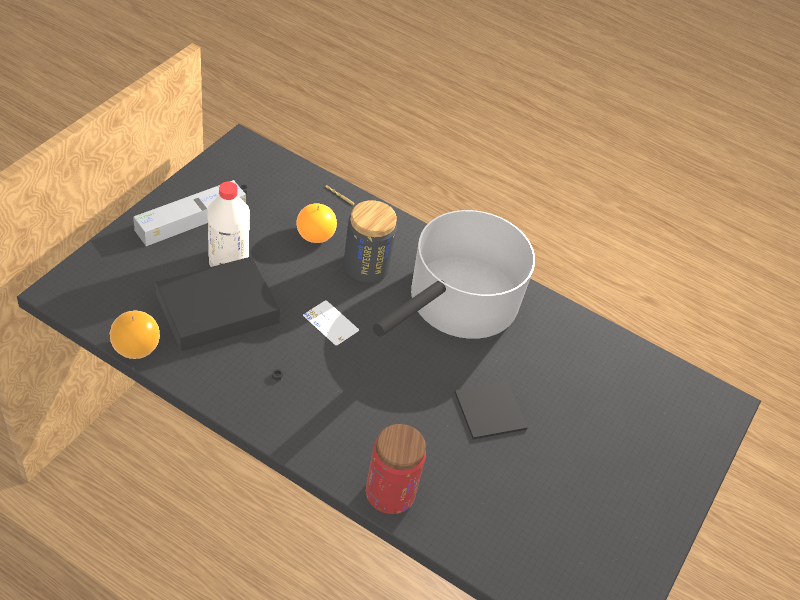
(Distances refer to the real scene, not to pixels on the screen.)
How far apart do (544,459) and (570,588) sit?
0.215 metres

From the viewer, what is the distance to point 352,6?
3562 mm

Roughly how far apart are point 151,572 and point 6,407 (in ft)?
1.485

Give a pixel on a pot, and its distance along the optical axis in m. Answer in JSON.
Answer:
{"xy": [471, 267], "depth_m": 1.838}

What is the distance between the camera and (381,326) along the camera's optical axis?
1.536 meters

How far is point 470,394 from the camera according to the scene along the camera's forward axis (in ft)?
5.402

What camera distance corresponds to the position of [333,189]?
1.929 m

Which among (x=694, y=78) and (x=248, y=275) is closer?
(x=248, y=275)

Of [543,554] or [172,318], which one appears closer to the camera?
[543,554]

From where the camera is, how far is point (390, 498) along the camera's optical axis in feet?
4.766

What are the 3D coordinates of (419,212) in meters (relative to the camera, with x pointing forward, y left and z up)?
(2.915, -0.056, 0.252)

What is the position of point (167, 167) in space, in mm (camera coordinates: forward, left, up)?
(2075, 477, 272)

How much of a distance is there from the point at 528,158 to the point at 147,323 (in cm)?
180.4

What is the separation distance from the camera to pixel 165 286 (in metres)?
1.677

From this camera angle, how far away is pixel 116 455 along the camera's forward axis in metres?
2.274

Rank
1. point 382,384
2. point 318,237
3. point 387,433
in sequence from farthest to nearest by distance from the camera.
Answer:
point 318,237
point 382,384
point 387,433

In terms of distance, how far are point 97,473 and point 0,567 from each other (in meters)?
0.277

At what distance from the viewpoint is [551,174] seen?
10.162 feet
